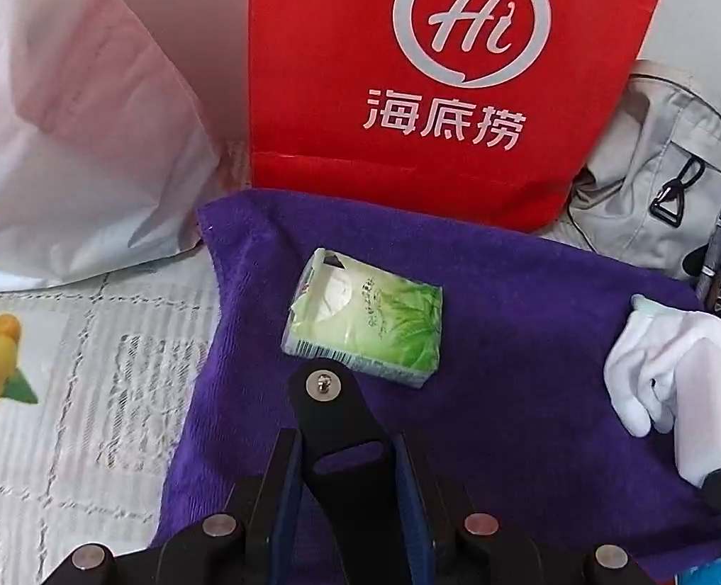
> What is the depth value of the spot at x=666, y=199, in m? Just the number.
0.282
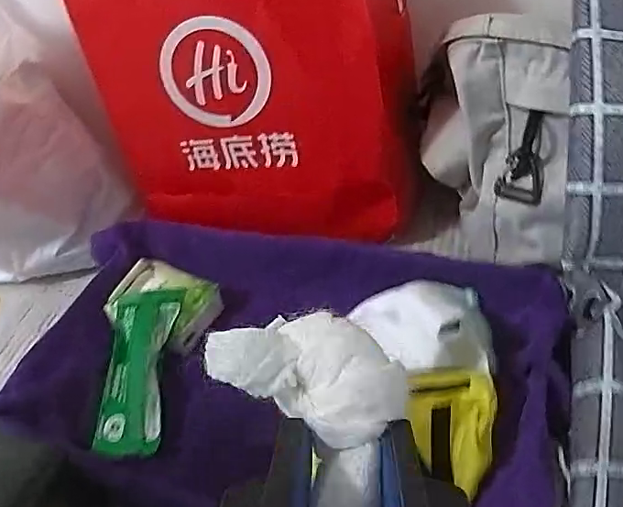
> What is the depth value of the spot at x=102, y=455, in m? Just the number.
0.325
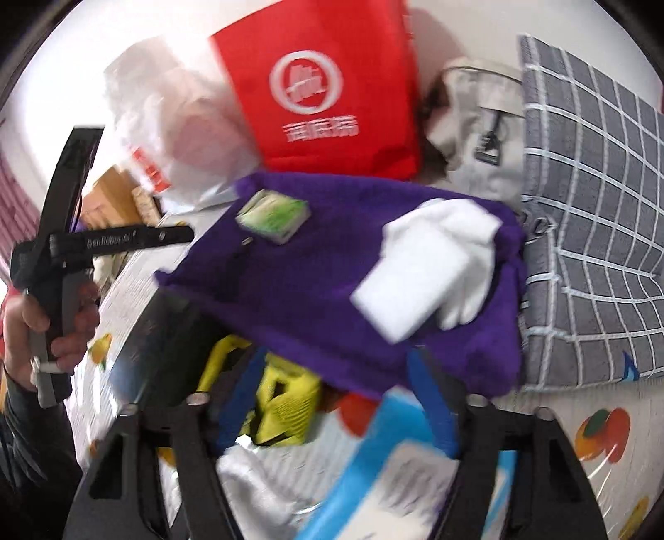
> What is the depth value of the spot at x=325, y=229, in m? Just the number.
0.283
